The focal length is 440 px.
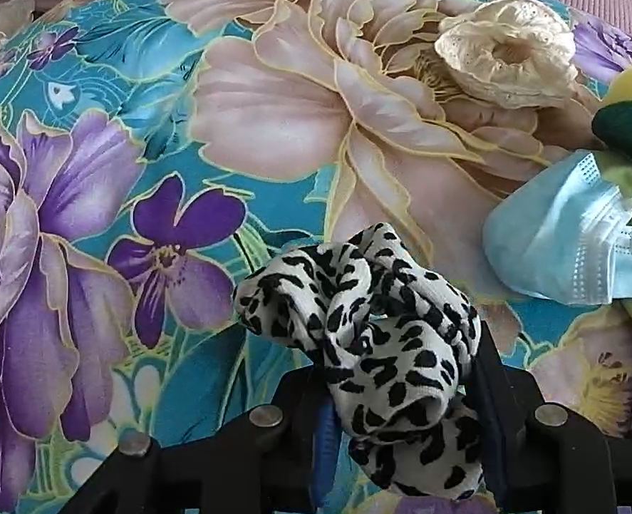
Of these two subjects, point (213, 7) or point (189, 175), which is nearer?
point (189, 175)

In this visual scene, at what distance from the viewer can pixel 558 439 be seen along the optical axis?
66mm

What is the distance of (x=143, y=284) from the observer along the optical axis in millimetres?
172

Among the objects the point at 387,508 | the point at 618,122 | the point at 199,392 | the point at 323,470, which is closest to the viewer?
the point at 323,470

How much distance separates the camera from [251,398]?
0.15 meters

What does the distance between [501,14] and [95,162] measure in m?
0.24

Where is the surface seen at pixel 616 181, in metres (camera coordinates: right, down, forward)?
(0.150, -0.037, 0.180)

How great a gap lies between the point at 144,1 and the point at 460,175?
0.26 meters

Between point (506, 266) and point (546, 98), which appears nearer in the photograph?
point (506, 266)

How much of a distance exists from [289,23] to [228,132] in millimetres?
100

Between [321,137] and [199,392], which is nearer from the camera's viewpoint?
[199,392]

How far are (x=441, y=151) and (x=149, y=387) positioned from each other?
17.1 centimetres

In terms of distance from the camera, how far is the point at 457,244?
0.19m

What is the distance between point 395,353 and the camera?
0.09m

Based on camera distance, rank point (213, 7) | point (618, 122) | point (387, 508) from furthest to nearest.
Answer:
point (213, 7) → point (618, 122) → point (387, 508)

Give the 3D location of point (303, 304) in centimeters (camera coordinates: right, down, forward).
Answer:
(-0.3, 1.0, 9.7)

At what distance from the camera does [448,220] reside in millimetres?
192

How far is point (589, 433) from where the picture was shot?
0.213 feet

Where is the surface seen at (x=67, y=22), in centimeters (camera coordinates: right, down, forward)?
(-20.2, -16.9, 26.2)

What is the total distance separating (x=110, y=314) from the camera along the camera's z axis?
165 millimetres

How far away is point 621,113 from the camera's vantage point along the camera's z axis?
16.2 cm

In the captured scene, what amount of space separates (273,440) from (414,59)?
0.24 m

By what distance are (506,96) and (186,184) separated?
0.571ft
